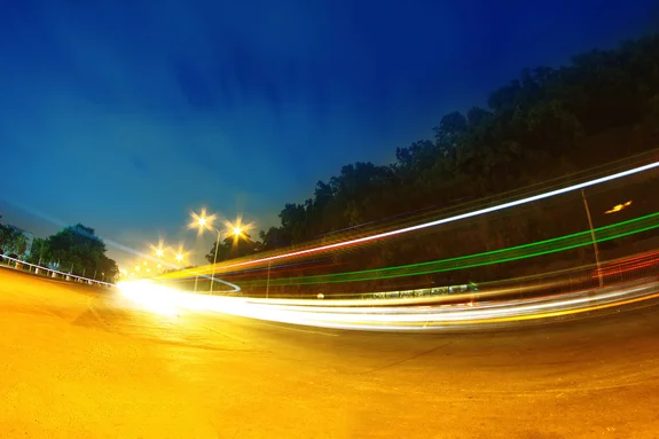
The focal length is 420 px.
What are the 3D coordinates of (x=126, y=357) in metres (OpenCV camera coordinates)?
(-3.60, 2.44, 7.41)

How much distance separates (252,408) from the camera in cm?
553

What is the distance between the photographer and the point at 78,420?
175 inches

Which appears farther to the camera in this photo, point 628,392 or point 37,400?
point 628,392

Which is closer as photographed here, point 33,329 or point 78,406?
point 78,406

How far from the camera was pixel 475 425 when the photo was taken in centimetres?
525

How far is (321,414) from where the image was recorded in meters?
5.49

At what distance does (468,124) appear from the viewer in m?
49.9

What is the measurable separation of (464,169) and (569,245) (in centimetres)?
1468

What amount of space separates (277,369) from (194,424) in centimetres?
341

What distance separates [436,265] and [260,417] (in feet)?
140

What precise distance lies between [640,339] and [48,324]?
1344 centimetres

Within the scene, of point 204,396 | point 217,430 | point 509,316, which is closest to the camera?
point 217,430

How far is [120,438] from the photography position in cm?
420

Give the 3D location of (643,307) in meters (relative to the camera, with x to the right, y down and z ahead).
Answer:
(11.36, 3.19, 15.06)

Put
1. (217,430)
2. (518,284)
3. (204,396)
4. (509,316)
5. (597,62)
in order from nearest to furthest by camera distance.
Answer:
(217,430) → (204,396) → (509,316) → (518,284) → (597,62)

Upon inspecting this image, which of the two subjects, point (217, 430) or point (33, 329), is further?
point (33, 329)

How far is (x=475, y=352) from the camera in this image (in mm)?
10697

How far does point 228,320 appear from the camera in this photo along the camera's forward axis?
59.2ft

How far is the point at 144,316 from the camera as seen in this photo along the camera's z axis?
14590 millimetres

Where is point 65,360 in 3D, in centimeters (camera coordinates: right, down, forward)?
(-408, 218, 647)

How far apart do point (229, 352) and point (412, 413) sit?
16.7 ft

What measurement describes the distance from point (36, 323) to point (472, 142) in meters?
45.1
